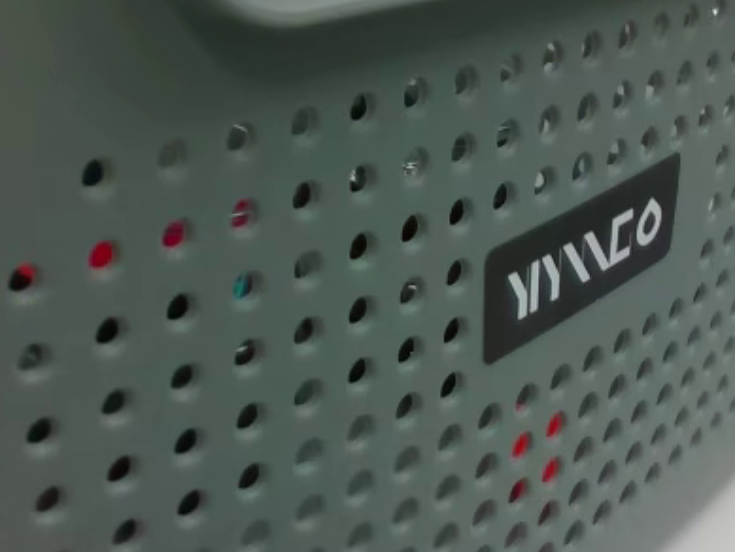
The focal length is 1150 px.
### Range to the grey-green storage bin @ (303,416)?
6.6 in.

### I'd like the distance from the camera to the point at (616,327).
8.8 in.

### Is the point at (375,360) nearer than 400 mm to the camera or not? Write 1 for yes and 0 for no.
1

